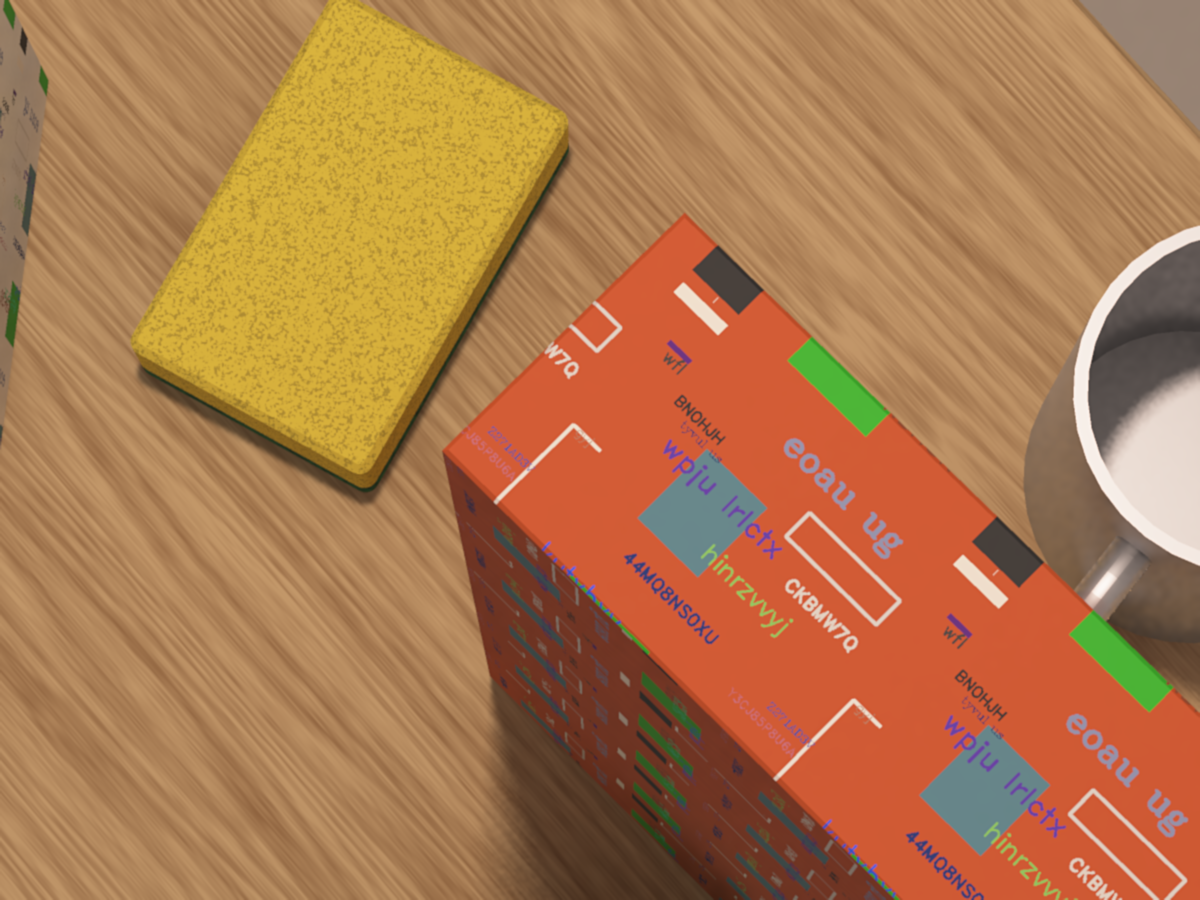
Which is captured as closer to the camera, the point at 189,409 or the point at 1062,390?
the point at 1062,390

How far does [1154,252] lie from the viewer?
3.118ft

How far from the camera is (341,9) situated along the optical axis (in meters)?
1.047

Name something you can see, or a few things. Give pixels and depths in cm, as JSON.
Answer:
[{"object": "sponge", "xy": [352, 242], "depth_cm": 103.7}]

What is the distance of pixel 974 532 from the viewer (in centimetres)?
73.2

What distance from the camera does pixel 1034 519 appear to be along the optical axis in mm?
1046

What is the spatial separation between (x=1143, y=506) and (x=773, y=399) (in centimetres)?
33.4

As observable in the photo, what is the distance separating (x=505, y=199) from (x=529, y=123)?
0.020 m

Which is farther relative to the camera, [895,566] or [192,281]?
[192,281]

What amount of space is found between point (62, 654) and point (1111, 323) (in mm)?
266

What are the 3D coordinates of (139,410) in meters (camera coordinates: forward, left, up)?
(1.061, 0.113, 0.010)

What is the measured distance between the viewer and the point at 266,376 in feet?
3.384

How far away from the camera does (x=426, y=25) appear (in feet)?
3.535

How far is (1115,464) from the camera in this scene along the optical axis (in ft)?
3.459

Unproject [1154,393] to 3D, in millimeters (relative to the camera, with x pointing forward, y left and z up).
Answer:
(1057, -136, 14)

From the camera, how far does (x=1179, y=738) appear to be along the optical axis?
726 millimetres

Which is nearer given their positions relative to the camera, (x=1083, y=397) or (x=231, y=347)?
(x=1083, y=397)

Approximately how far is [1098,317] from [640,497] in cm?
24.1
